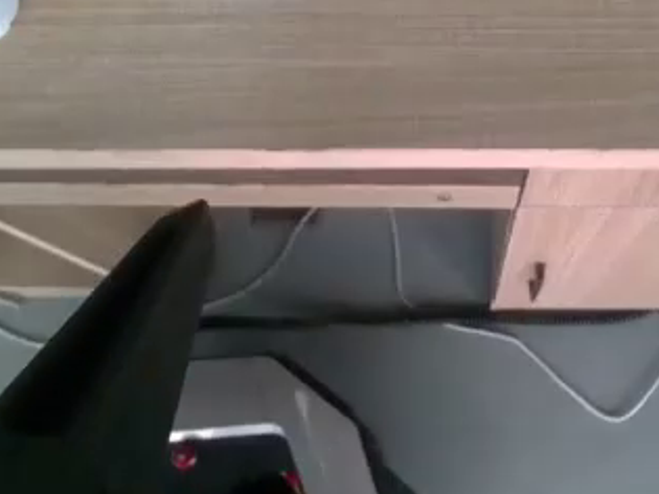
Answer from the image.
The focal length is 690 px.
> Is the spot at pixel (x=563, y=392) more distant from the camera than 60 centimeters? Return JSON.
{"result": true}
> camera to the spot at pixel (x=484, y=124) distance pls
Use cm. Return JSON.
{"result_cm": 40.0}
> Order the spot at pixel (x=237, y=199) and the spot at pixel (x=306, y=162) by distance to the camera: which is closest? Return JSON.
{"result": "spot at pixel (x=306, y=162)"}
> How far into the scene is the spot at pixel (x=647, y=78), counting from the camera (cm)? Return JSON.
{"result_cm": 39.3}
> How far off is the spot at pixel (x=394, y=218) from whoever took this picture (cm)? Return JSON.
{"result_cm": 114.9}
